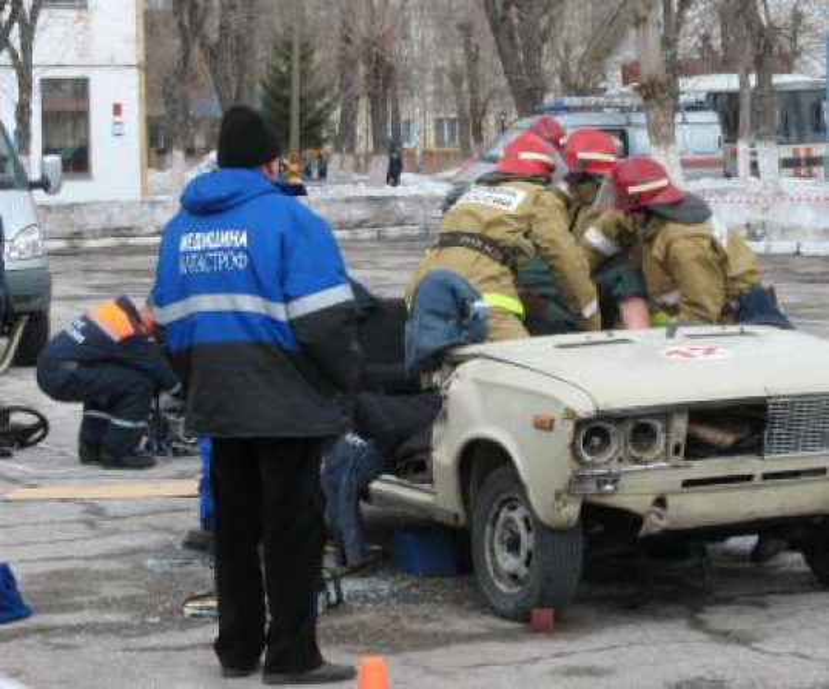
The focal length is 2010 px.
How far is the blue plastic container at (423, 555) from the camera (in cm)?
824.2
